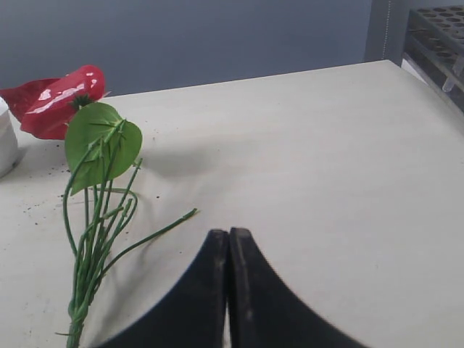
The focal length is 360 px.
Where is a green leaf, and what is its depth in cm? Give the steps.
Location: (97, 122)
Endpoints: (84, 107), (112, 178)
Apparent span = √((112 - 84)² + (178 - 107)²) = 76 px
Actual span ≈ 7.7 cm
Depth = focal length · actual span / apparent span = 360 · 7.7 / 76 = 36.5 cm
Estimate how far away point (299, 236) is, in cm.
34.2
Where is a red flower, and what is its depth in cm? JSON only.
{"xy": [46, 104], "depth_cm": 42.1}
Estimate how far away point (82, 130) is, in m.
0.363
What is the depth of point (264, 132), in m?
0.504
